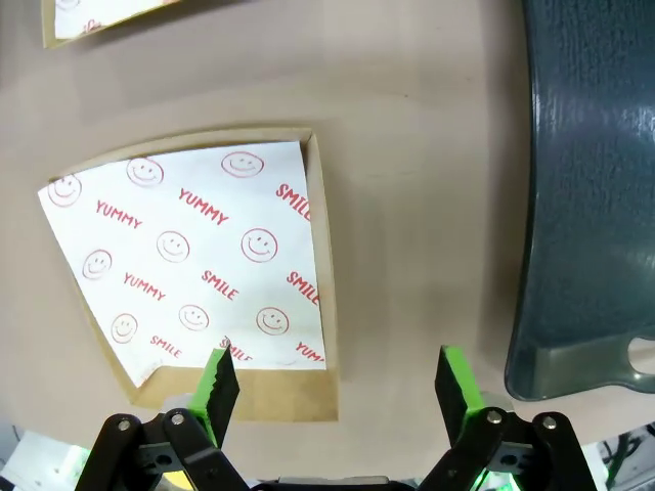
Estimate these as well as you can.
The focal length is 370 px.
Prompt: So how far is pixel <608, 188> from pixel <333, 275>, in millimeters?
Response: roughly 150 millimetres

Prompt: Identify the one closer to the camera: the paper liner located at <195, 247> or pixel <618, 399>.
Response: the paper liner located at <195, 247>

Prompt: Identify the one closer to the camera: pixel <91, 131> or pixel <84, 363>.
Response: pixel <91, 131>

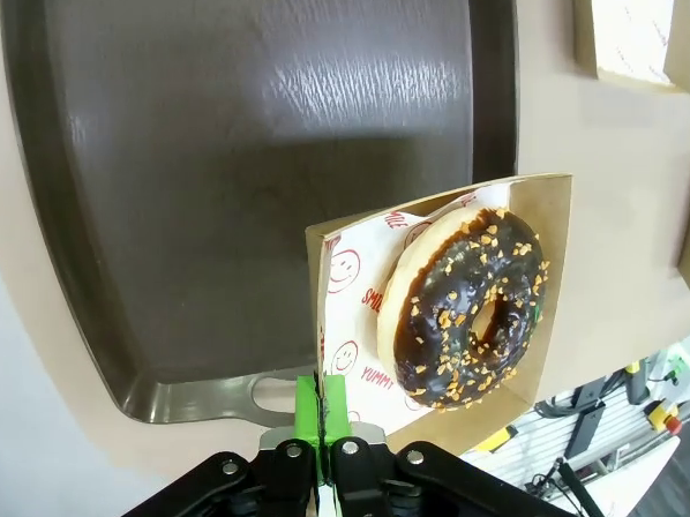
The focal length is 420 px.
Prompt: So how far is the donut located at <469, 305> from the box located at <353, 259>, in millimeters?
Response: roughly 50 millimetres

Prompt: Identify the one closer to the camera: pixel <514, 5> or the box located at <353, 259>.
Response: the box located at <353, 259>

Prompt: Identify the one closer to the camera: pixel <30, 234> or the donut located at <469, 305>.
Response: the donut located at <469, 305>

